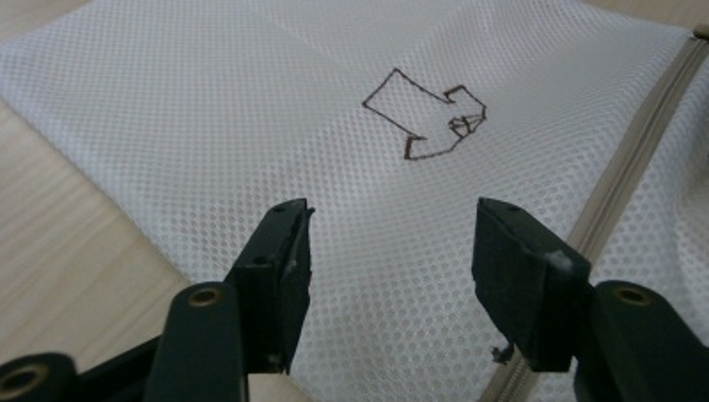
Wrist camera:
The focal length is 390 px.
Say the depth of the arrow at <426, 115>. around 21.1 cm
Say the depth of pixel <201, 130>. around 20.5 cm
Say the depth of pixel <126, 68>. around 22.7 cm
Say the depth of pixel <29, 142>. around 20.0 cm
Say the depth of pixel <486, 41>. around 23.9 cm
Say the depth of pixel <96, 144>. around 20.0 cm
